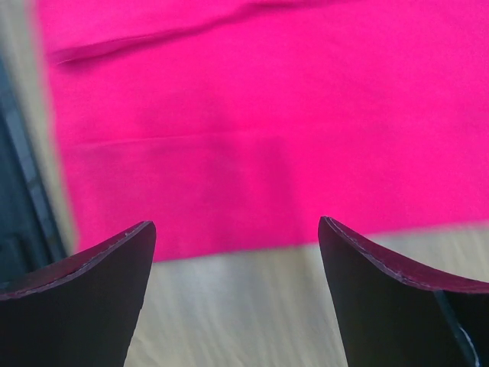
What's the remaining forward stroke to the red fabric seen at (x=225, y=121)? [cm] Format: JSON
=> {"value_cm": 9.9}
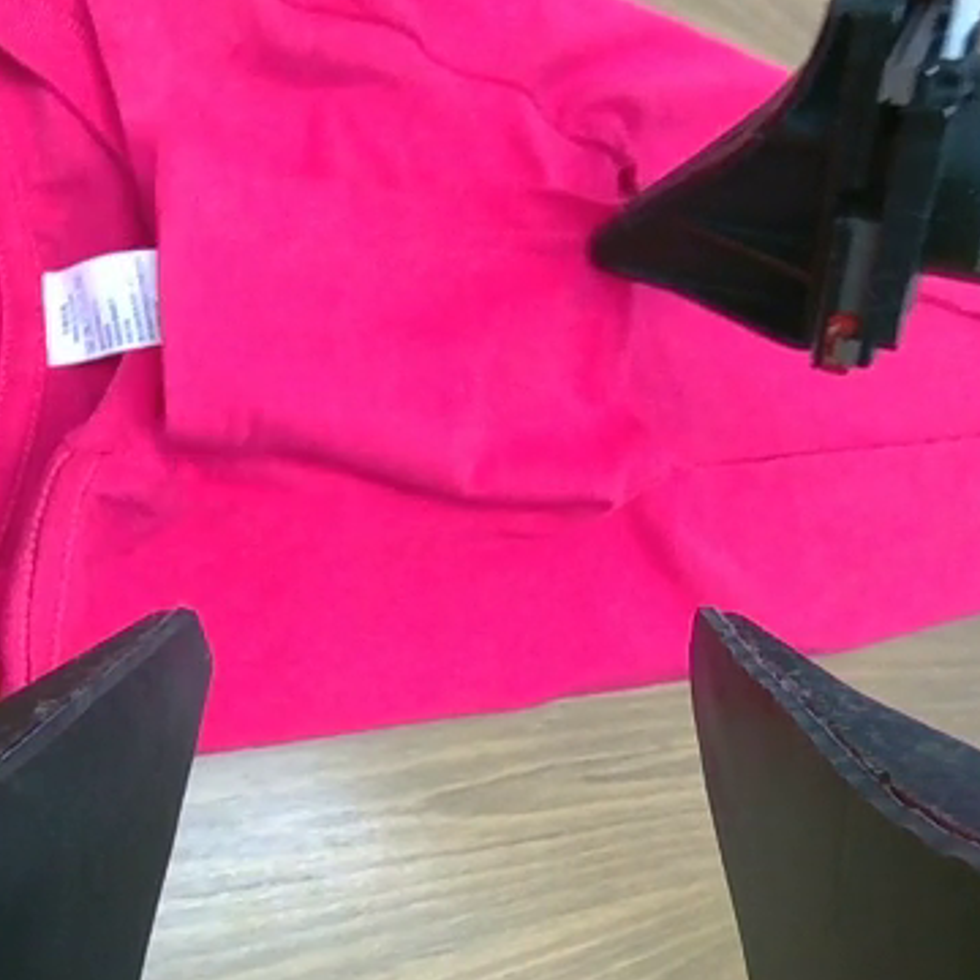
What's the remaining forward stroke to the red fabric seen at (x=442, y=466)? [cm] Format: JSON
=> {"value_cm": 14.7}
